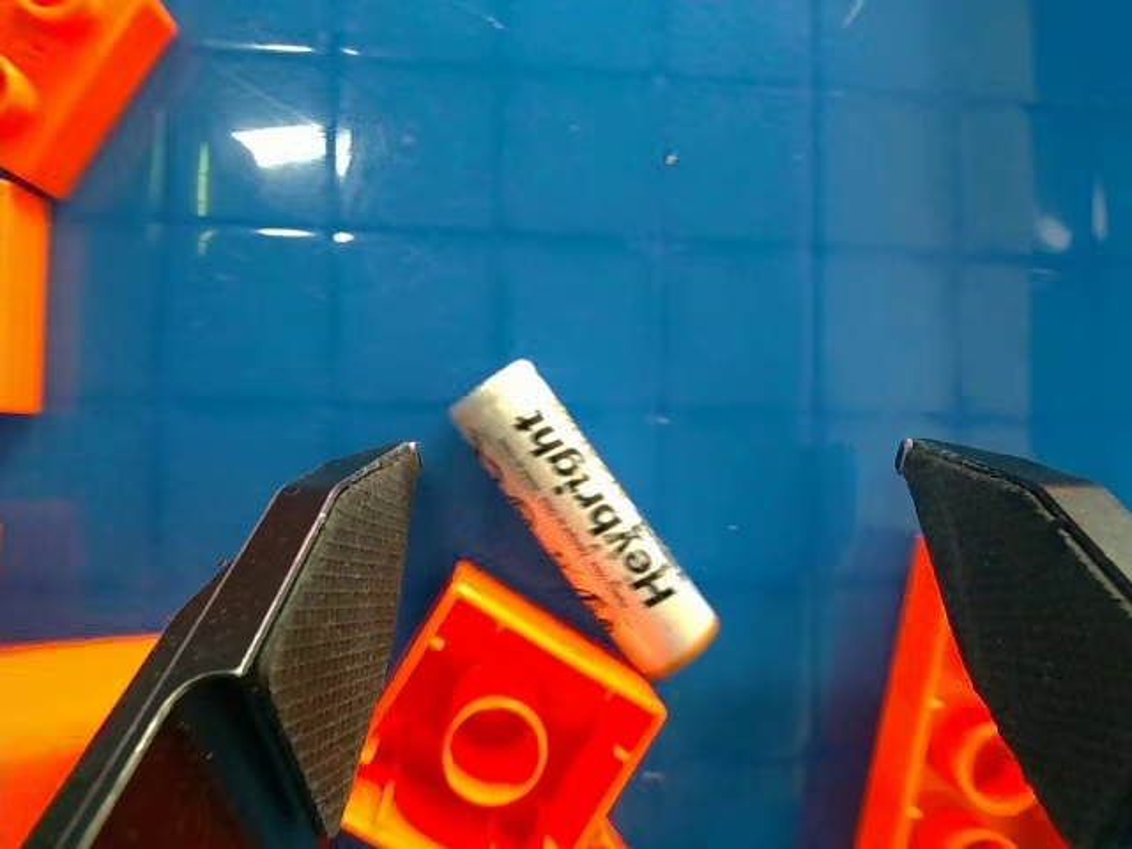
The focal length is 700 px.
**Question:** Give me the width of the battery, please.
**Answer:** 0.015 metres.

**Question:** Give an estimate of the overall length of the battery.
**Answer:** 0.053 metres.

